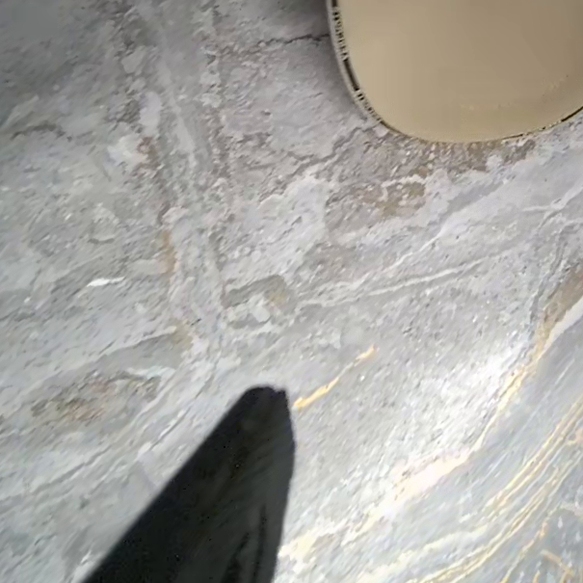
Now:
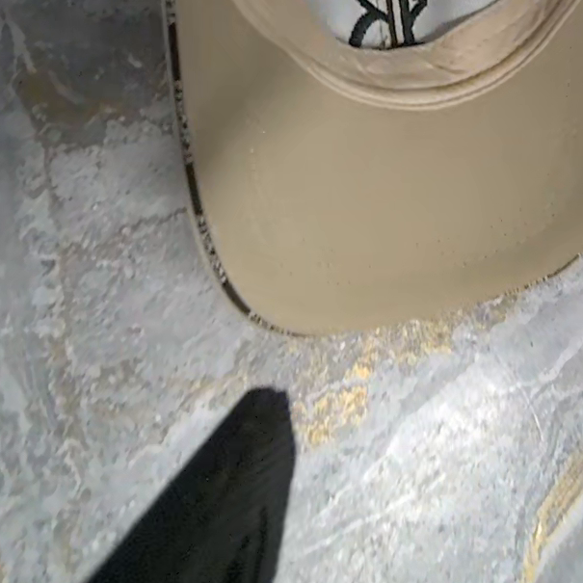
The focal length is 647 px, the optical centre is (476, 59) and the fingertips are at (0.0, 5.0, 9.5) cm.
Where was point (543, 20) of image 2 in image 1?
out of view
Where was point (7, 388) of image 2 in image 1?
[181, 135]
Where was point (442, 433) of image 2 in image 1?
[478, 230]
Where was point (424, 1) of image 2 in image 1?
out of view
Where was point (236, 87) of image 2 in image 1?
out of view
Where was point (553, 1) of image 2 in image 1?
out of view
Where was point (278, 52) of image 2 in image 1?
out of view
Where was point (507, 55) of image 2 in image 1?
out of view
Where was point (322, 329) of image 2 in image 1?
[404, 133]
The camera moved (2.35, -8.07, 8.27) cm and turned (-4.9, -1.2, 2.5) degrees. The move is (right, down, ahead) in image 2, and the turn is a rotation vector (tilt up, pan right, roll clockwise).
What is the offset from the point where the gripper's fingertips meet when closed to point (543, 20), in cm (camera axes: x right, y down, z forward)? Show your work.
Same point in image 1: out of view, so can't triangulate
Depth ≈ 26.7 cm
Right of the camera = (x − centre x) × depth / focal length = (543 − 476) × 26.7 / 647 = 2.8 cm
Down from the camera = (y − centre y) × depth / focal length = (20 − 59) × 26.7 / 647 = -1.6 cm
From the fingertips = (right, down, depth) − fingertips = (2.8, -1.6, 26.7) − (0.0, 5.0, 9.5) = (2.8, -6.6, 17.2) cm
Would closing now pinch that exact spot? no
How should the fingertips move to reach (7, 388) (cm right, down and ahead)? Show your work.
Same point in image 1: (181, 135)
Lens distortion: small
Without the rotation = (181, 135) rotated by (4.9, 1.2, -2.5) degrees = (202, 91)
Parallax in y = 91 − 388 = -297 px
Pixels from centre = 91 − 59 = 32 px
Depth = (focal length × move down − pixels from centre × move ahead) / parallax = (647 × (-8.07) − 32 × 8.27) / (-297) = (-5221.29 − 264.64) / (-297) = -5485.93 / (-297) = 18.5 cm
Right of the camera ≈ -13.4 cm
Down from the camera ≈ 8.8 cm
From the fingertips = (right, down, depth) − fingertips = (-13.4, 8.8, 18.5) − (0.0, 5.0, 9.5) = (-13.4, 3.8, 9.0) cm
Would closing now pinch that exact spot? no
